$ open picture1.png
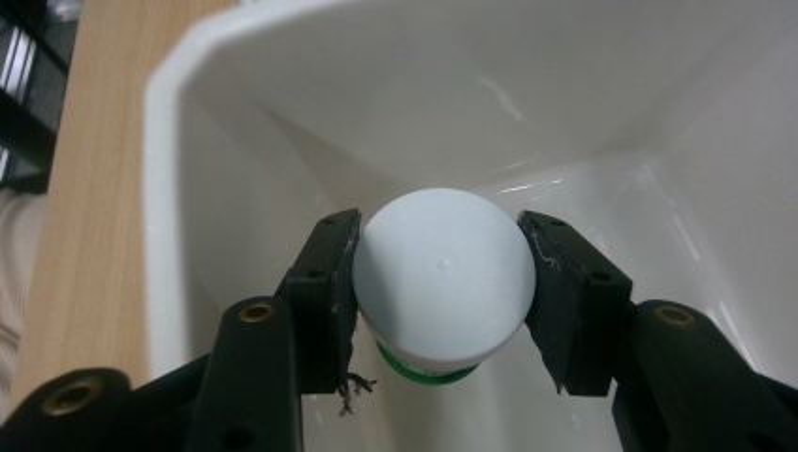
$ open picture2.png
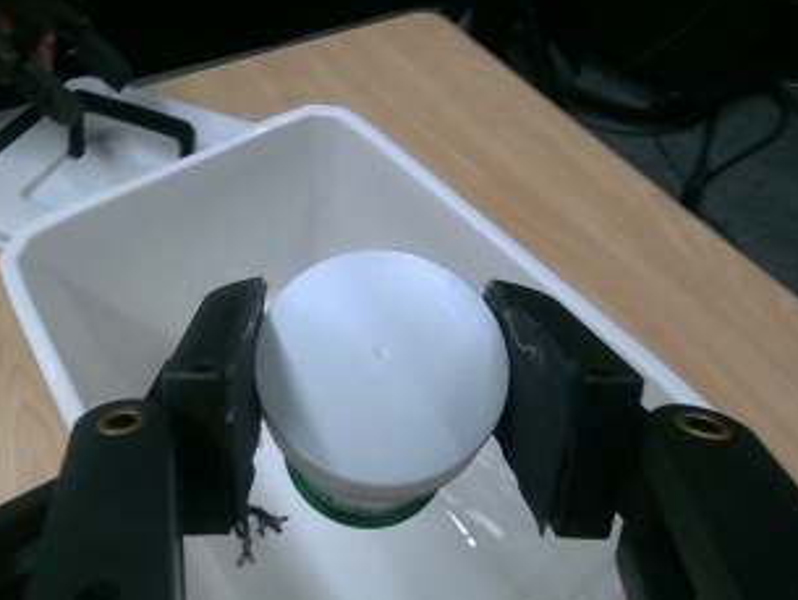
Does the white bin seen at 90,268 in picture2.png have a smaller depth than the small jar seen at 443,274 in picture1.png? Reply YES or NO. NO.
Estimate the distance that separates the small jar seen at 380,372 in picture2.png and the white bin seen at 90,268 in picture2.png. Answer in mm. ~220 mm.
